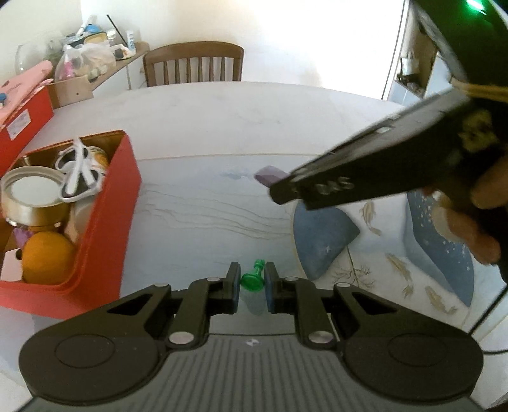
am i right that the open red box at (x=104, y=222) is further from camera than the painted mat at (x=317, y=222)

no

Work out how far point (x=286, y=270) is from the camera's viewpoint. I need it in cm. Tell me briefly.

19.0 cm, roughly.

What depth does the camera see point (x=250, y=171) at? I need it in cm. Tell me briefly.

The camera is 27.4 cm from point (x=250, y=171).

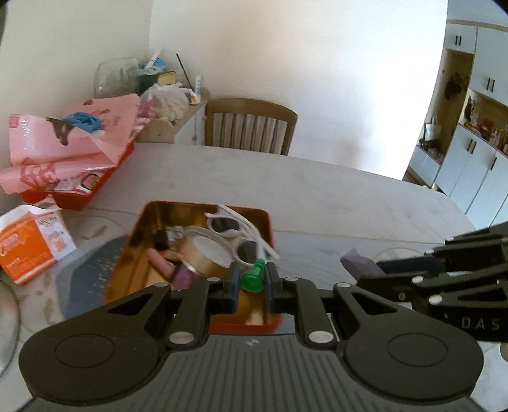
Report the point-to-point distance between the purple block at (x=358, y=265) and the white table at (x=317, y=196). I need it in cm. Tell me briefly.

Somewhere around 36.9 cm.

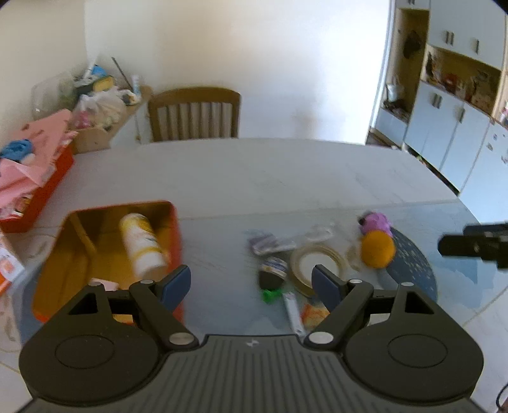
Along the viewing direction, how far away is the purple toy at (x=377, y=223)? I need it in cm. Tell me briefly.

33.5 cm, roughly.

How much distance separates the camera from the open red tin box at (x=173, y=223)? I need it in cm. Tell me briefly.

28.8 cm.

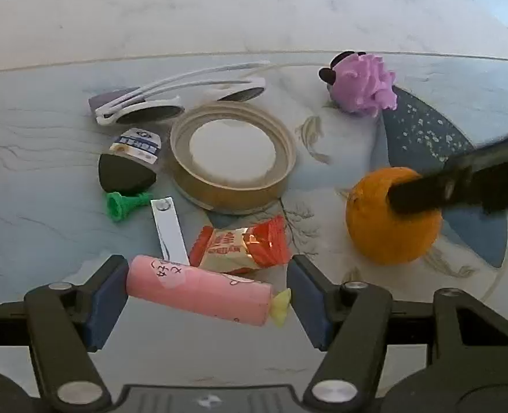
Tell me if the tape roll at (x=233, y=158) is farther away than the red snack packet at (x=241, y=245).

yes

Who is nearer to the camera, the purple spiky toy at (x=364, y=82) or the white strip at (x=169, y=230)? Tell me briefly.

The white strip, it seems.

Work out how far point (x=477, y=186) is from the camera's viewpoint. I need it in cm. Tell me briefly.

Somewhere near 14.5 cm.

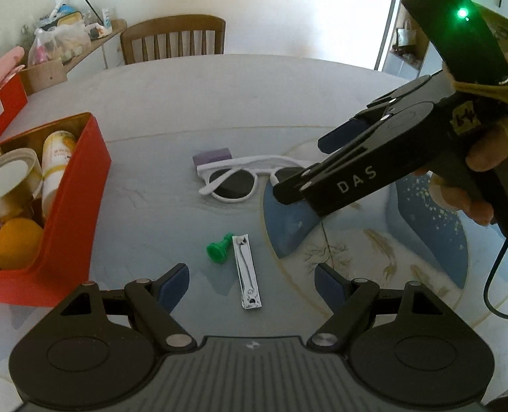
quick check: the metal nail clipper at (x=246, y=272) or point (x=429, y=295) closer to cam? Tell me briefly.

That would be point (x=429, y=295).

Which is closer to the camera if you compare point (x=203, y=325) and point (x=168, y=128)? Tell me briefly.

It looks like point (x=203, y=325) is nearer.

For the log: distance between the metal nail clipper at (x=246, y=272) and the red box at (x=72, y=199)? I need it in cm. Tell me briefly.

Around 14.6 cm.

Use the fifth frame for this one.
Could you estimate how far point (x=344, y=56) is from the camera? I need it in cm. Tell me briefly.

That's 108.2 cm.

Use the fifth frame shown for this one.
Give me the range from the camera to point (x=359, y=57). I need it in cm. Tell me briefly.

Roughly 108.9 cm.

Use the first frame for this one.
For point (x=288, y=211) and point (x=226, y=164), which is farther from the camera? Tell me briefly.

The more distant is point (x=226, y=164).

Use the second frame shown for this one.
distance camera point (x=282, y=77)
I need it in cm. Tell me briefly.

Approximately 104.5 cm.

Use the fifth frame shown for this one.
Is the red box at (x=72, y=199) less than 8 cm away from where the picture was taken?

no

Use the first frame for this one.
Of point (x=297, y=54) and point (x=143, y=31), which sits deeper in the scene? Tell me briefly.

point (x=297, y=54)

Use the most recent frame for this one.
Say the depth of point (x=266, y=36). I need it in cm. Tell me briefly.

Roughly 96.4 cm from the viewpoint.

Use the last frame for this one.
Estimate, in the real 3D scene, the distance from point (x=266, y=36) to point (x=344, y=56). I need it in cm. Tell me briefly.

Just about 43.4 cm.

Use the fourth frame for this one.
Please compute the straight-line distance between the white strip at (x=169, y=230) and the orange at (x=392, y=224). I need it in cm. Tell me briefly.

Close to 11.7 cm.

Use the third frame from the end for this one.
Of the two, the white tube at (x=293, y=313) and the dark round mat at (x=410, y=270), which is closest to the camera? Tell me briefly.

The white tube, I think.

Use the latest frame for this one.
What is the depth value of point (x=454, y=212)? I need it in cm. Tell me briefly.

Roughly 23.3 cm.

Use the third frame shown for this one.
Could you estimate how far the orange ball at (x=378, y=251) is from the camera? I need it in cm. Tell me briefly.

The depth is 29.5 cm.

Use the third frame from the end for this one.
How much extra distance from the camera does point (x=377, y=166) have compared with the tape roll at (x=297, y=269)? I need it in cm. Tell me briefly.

The gap is 26.5 cm.

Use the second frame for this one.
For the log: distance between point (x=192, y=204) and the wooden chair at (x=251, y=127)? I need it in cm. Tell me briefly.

Looks like 93.4 cm.

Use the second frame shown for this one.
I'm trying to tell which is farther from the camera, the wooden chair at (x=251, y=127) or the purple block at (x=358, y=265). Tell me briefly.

The wooden chair sits farther back.

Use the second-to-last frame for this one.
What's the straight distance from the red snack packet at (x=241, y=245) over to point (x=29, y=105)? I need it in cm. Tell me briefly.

My estimate is 19.2 cm.

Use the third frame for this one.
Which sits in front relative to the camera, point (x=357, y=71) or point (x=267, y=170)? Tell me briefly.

Point (x=267, y=170) is nearer.

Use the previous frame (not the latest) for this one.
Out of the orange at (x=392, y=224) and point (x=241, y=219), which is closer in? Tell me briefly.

The orange at (x=392, y=224) sits closer.

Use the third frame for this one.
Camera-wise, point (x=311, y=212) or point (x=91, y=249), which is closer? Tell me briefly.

Closer: point (x=91, y=249)

